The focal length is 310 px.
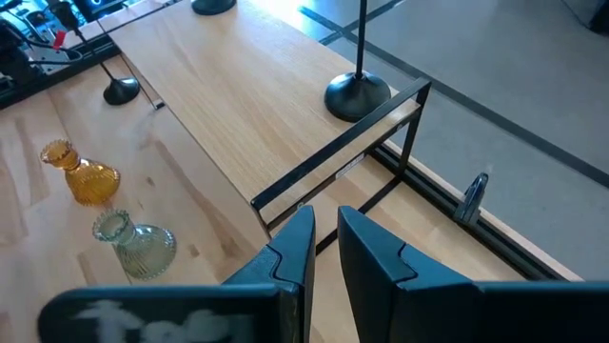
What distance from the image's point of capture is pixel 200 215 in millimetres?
433

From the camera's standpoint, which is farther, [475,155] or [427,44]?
[427,44]

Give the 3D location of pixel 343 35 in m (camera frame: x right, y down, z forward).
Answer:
(0.265, -0.879, 2.026)

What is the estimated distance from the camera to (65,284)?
393 millimetres

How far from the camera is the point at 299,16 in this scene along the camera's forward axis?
220.8 cm

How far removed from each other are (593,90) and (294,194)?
2.007 meters

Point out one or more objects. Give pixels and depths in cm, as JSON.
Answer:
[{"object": "short black candle stick holder", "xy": [120, 90], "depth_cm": 58.2}]

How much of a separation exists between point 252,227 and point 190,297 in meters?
0.391

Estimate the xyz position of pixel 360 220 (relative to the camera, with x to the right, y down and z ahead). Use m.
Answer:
(0.017, 0.015, 0.092)

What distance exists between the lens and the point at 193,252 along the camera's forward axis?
40.4 cm

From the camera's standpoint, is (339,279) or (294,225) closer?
(294,225)

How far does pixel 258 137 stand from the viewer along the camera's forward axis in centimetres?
30.9

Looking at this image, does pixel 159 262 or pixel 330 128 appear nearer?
pixel 330 128

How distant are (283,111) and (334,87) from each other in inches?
2.35

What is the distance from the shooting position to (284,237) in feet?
0.263

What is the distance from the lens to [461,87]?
1.659m

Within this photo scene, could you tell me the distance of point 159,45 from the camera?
41.8cm

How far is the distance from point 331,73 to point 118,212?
287 millimetres
